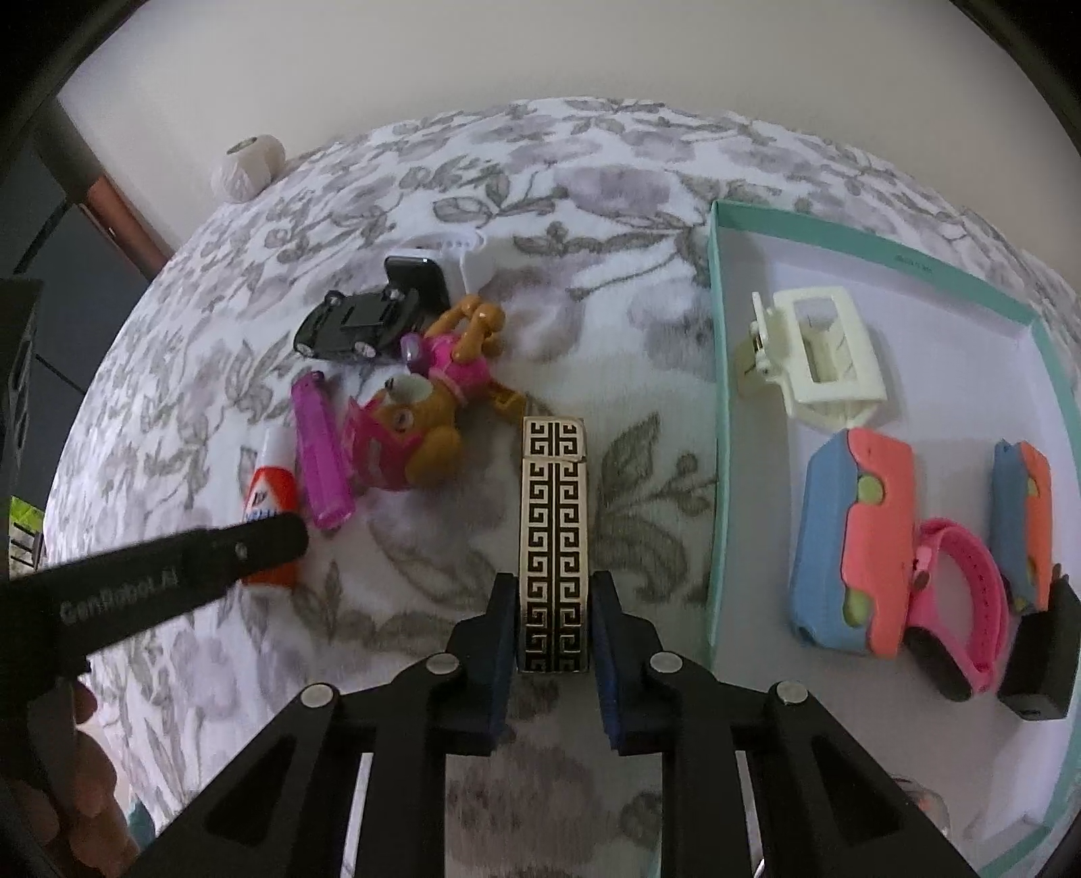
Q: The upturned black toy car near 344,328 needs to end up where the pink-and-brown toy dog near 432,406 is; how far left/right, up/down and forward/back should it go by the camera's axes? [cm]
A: 5 cm right, then 4 cm down, then 3 cm back
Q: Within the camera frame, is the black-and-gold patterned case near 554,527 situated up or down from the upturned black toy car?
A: down
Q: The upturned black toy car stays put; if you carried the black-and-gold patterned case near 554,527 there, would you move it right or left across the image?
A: left
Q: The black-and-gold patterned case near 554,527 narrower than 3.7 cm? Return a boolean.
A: true
